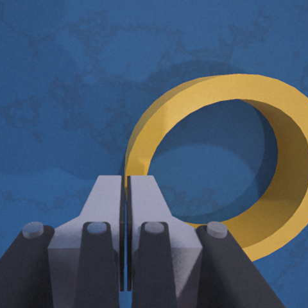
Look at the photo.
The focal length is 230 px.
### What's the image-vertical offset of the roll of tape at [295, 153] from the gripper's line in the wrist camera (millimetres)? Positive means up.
16

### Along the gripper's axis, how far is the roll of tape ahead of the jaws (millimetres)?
18

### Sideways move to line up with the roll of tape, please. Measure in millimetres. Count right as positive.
83

